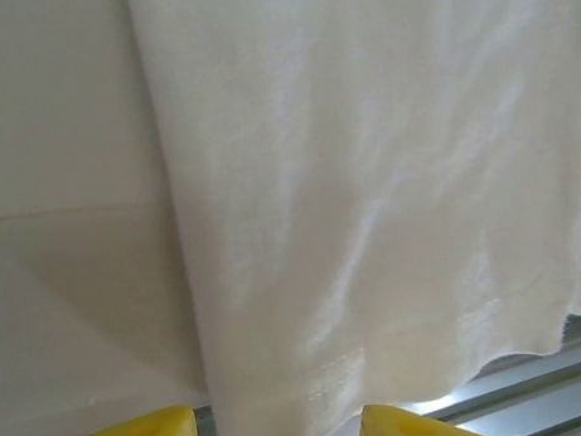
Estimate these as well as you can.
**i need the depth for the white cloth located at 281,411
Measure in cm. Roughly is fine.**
12 cm.

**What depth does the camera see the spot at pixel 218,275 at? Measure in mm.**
106 mm.

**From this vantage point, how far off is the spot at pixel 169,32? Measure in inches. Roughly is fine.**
3 in.

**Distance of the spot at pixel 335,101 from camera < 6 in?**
Yes.

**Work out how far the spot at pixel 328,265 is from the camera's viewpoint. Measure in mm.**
117 mm.

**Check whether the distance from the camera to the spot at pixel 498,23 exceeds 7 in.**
No.

